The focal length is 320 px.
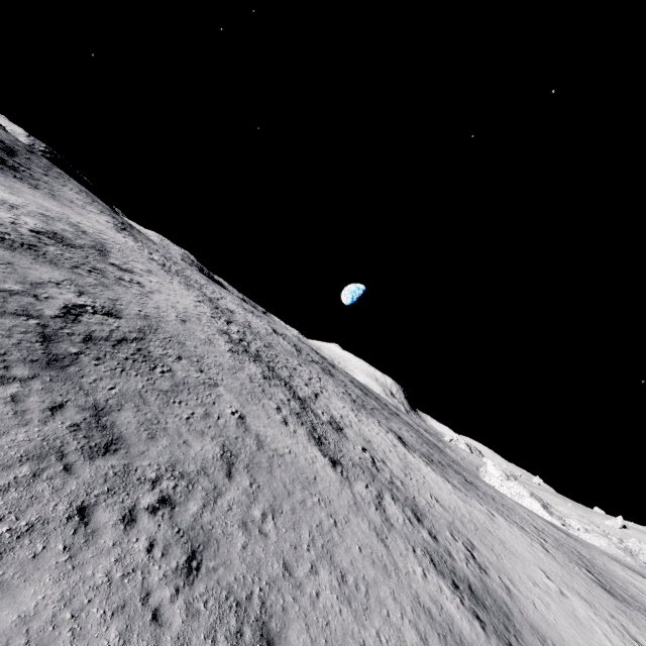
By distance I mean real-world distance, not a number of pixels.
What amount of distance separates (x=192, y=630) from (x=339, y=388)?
135 feet

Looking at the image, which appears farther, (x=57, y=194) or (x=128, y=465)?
(x=57, y=194)

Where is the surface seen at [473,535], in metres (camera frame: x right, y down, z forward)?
(9.98, 14.05, 21.36)

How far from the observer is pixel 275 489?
12844 mm

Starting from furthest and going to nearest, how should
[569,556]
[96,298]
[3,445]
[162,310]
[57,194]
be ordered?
[57,194] > [569,556] > [162,310] > [96,298] > [3,445]

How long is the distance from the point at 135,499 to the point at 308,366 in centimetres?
3831

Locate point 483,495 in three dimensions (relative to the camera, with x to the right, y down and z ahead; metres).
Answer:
(17.97, 19.21, 36.06)

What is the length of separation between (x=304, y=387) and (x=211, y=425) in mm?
17986

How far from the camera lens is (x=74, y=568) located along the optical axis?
6387 millimetres

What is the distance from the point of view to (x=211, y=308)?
39594 mm

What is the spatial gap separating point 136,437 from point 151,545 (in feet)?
12.6

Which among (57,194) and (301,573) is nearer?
(301,573)

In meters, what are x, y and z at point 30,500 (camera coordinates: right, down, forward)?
(-6.31, 3.83, 6.98)

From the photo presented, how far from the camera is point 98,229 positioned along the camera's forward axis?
44406 millimetres

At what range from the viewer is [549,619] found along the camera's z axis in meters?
16.5

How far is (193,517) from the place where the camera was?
363 inches

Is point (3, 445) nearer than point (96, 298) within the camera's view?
Yes

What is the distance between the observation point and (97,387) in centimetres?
1160

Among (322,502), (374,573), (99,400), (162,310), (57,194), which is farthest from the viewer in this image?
(57,194)

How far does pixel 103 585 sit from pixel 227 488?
489cm

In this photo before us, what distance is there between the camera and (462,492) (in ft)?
102

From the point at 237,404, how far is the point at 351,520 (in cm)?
815

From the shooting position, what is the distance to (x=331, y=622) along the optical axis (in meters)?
8.95
